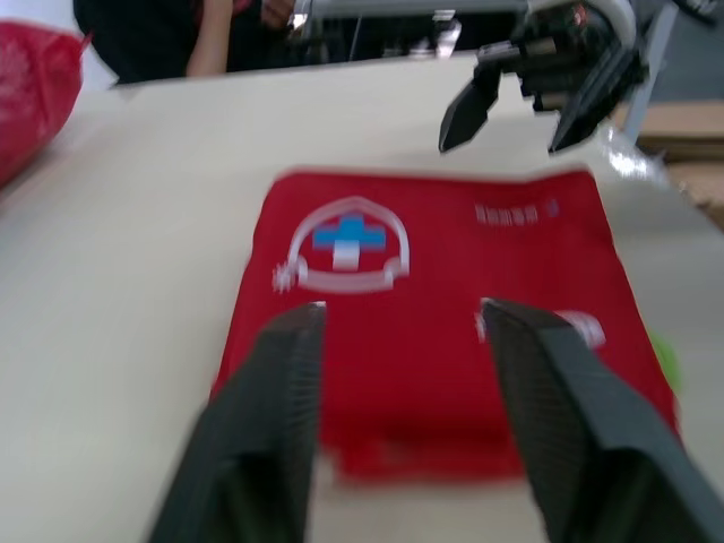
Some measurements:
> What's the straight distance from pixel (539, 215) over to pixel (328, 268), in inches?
approx. 4.6 in
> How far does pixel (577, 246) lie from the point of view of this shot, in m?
approx. 0.219 m
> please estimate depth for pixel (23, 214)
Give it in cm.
approx. 38.3 cm
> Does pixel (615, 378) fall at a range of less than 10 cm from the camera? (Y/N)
Y
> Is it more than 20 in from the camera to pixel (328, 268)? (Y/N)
N
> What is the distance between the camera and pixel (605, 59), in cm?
approx. 23.5 cm
